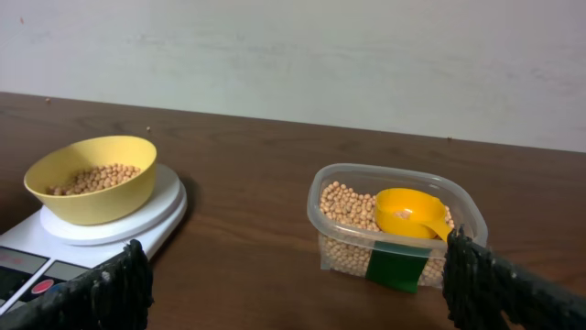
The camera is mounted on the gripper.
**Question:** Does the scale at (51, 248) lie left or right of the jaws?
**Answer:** left

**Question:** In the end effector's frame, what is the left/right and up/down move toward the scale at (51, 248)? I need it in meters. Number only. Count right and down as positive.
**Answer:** [-0.235, 0.125]

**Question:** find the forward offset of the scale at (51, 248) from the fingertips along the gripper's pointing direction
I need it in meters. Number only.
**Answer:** 0.154

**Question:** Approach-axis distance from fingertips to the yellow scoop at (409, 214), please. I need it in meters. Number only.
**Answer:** 0.176

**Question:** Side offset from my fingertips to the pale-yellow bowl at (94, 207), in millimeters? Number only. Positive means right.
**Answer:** -180

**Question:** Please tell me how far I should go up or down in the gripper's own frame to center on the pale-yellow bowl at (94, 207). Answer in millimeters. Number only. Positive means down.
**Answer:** 78

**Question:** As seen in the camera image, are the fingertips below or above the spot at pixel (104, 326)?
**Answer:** above

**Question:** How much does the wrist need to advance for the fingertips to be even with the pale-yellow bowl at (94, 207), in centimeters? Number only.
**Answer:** 15.5

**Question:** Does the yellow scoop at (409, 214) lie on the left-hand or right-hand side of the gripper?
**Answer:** right

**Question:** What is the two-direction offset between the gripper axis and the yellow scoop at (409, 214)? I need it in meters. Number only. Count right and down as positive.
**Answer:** [0.118, 0.098]

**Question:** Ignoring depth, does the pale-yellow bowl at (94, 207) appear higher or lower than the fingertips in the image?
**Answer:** higher

